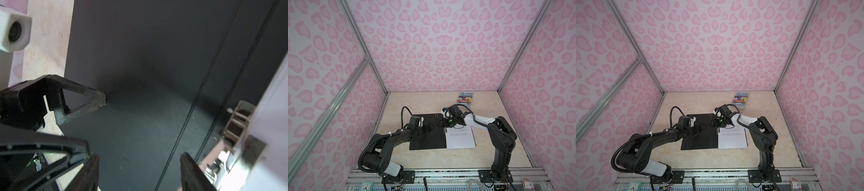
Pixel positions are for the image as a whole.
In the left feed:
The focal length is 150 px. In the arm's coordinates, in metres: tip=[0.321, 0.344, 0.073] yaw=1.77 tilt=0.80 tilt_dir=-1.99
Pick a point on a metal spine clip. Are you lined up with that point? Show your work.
Metal spine clip: pixel (236, 124)
Where the gripper would land, going straight down: (175, 133)
Offset right in the picture: about 0.048 m
Offset up in the picture: about 0.019 m
Picture right, in the arm's axes = (cos(yaw), sin(yaw)) = (cos(1.77), sin(1.77)) = (-0.198, 0.980)
Picture up, in the arm's axes = (-sin(yaw), cos(yaw)) = (-0.980, -0.198)
Move = offset right * picture right + offset up * picture up = 0.048 * (-0.198, 0.980) + 0.019 * (-0.980, -0.198) = (-0.028, 0.043) m
Goal = tip + move = (0.321, 0.344) + (-0.028, 0.043) = (0.293, 0.387) m
Length of the move = sqrt((-0.028)^2 + 0.043^2) = 0.051 m
Lined up (within 0.02 m)? 0.051 >= 0.02, so no
